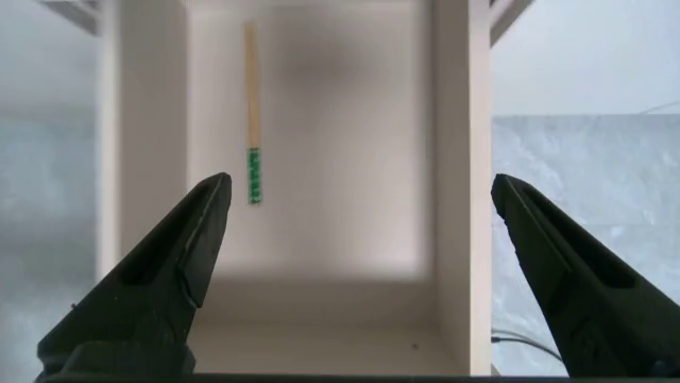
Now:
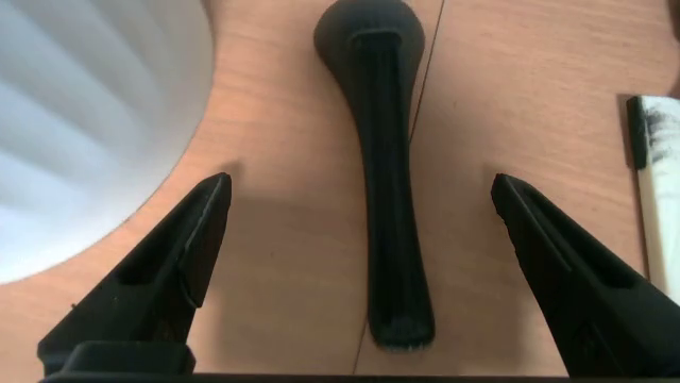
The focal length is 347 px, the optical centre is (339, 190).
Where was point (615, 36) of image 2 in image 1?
out of view
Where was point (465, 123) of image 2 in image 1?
out of view
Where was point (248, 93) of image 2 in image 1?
out of view
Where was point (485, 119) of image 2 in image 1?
out of view
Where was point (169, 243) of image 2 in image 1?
on the gripper
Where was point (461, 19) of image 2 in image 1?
out of view
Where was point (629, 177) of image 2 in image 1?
out of view
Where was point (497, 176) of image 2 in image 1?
on the gripper
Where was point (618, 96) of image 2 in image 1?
out of view
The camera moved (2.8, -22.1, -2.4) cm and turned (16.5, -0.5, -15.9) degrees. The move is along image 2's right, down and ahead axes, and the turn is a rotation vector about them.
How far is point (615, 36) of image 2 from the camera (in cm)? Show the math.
Match in image 1: out of view, so can't triangulate
Depth by eye ≈ 15.3 cm
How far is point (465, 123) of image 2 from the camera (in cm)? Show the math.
Match in image 1: out of view, so can't triangulate
Depth by eye ≈ 15.0 cm
